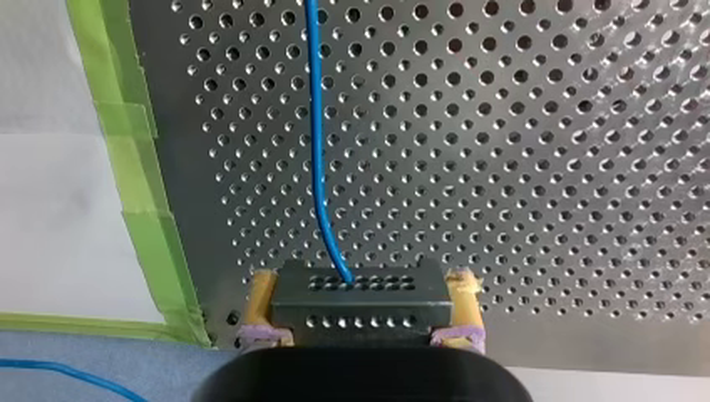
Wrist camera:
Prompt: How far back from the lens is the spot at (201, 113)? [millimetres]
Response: 350mm

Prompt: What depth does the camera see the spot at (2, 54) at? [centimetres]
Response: 35.2cm

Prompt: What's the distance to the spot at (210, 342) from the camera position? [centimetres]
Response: 47.6cm

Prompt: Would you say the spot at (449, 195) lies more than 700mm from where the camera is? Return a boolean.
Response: False

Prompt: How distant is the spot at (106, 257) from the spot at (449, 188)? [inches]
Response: 11.9in

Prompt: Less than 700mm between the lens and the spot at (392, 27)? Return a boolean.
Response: True

